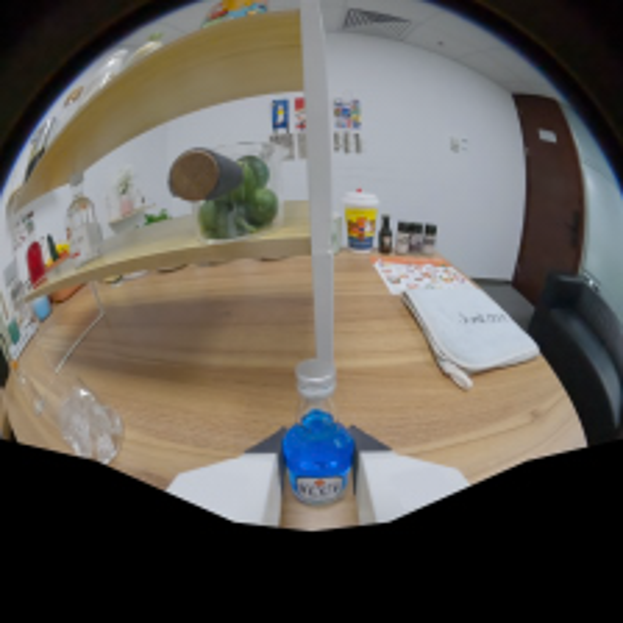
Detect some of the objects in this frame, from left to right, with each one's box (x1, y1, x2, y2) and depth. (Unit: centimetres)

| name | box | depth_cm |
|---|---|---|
| wooden shelf | [25, 203, 312, 300] | 14.3 |
| dark cylindrical container | [170, 147, 242, 200] | 6.4 |
| clear glass | [192, 142, 286, 242] | 12.3 |
| green fruit | [197, 200, 217, 236] | 11.8 |
| green fruit | [239, 156, 270, 189] | 11.4 |
| green fruit | [245, 189, 278, 225] | 12.7 |
| dark glass bottle | [378, 214, 392, 253] | 56.2 |
| small spice jar | [395, 222, 412, 256] | 56.2 |
| white fabric pouch | [403, 284, 540, 389] | 26.9 |
| small spice jar | [409, 222, 423, 253] | 56.0 |
| small spice jar | [423, 222, 437, 256] | 55.3 |

